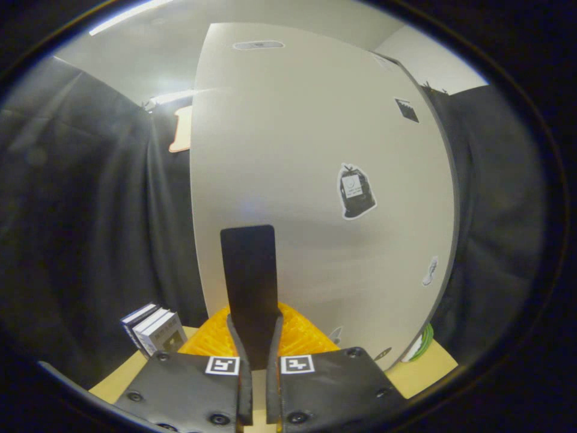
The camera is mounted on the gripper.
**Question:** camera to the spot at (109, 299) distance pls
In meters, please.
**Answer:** 0.447 m

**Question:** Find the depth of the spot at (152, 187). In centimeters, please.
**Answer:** 74.2 cm

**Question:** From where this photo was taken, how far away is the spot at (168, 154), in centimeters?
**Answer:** 78.1 cm

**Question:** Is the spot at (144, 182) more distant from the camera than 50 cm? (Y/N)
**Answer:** Y

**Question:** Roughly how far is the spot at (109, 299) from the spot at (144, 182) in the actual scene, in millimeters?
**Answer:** 623 mm

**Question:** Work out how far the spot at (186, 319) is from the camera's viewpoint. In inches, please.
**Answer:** 29.4 in

